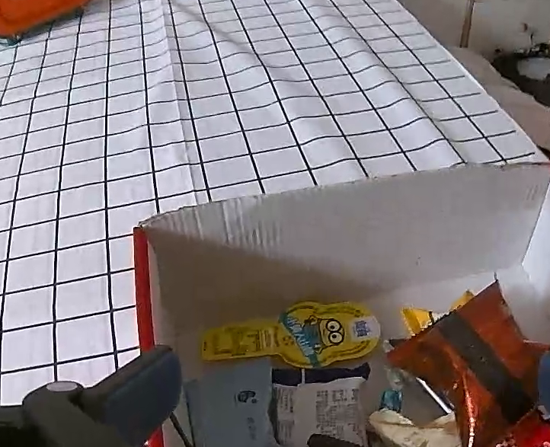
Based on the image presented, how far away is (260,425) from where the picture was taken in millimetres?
326

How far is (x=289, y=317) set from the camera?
1.269ft

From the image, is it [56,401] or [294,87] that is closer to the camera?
[56,401]

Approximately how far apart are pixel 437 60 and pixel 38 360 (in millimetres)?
545

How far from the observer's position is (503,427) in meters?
0.260

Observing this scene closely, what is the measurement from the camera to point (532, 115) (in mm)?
983

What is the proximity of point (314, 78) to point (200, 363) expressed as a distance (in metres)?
0.374

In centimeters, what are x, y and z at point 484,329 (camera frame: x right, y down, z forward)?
(11.0, 5.7, 28.5)

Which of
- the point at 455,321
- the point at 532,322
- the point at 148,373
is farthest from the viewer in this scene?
the point at 532,322

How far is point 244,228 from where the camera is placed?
0.338 m

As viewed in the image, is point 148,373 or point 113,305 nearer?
point 148,373

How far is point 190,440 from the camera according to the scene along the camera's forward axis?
0.326m

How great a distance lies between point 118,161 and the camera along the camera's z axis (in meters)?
0.541

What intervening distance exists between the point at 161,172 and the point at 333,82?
0.226 metres

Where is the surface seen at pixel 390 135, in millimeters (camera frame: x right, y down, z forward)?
(112, -87, 549)

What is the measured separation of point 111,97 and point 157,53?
0.335 ft

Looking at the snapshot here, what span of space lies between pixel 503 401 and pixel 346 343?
130mm

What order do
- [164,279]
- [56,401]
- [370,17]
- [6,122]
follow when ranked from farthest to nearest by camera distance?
[370,17], [6,122], [164,279], [56,401]

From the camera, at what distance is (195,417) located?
1.127ft

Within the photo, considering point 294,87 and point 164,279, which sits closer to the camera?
point 164,279

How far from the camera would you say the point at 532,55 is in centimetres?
114.6

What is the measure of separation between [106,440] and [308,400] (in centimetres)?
26.6

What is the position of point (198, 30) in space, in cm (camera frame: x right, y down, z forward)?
(-10.7, -25.3, 72.4)
